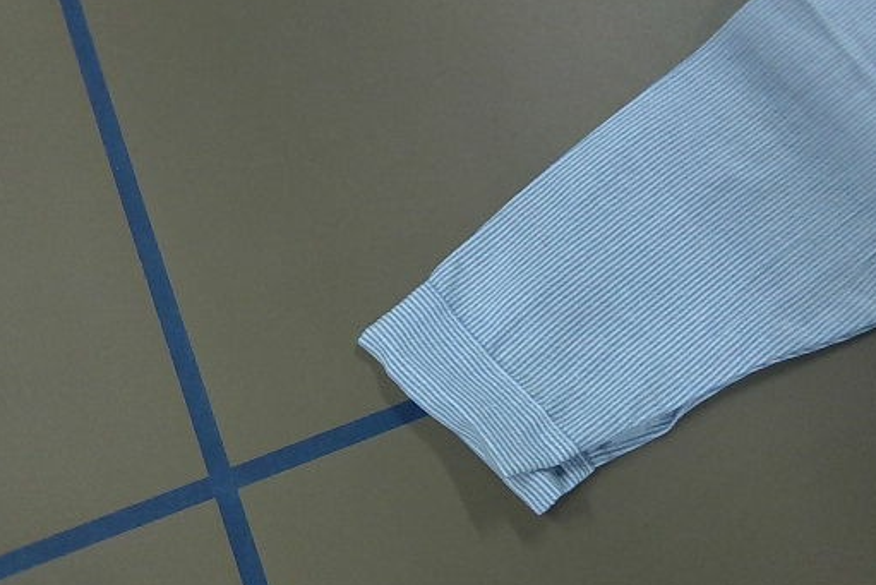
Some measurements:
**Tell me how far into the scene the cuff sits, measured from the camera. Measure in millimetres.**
I'd say 360 mm.

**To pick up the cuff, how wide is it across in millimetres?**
36 mm

